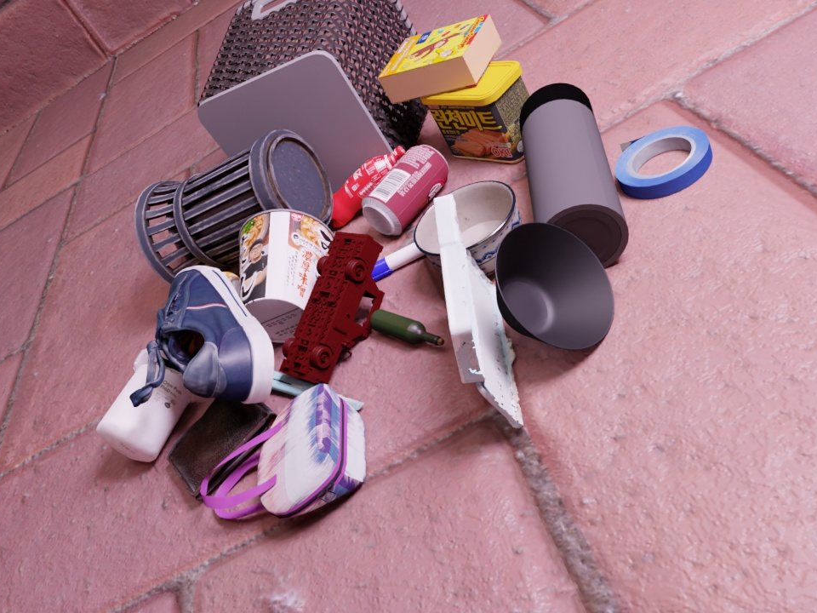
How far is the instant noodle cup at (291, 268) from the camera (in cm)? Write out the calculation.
Edge pixels: (281, 209), (281, 343)
Real size across the line of sight ≈ 16.2 cm
Apparent size = 343 − 209 = 134 px
Focal length ≈ 780 px
Depth = focal length × real size / apparent size = 780 × 16.2 / 134 = 94.3 cm
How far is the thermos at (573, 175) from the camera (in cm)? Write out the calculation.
Edge pixels: (557, 83), (605, 267)
Real size across the line of sight ≈ 19.8 cm
Apparent size = √((605 − 557)² + (267 − 83)²) = 190 px
Depth = focal length × real size / apparent size = 780 × 19.8 / 190 = 81.3 cm
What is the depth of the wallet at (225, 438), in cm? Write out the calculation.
Edge pixels: (185, 486), (266, 405)
Real size across the line of sight ≈ 12.5 cm
Apparent size = √((266 − 185)² + (486 − 405)²) = 115 px
Depth = focal length × real size / apparent size = 780 × 12.5 / 115 = 84.8 cm
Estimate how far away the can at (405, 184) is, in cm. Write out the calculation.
Edge pixels: (440, 153), (373, 228)
Real size across the line of sight ≈ 12.6 cm
Apparent size = √((440 − 373)² + (228 − 153)²) = 101 px
Depth = focal length × real size / apparent size = 780 × 12.6 / 101 = 97.3 cm
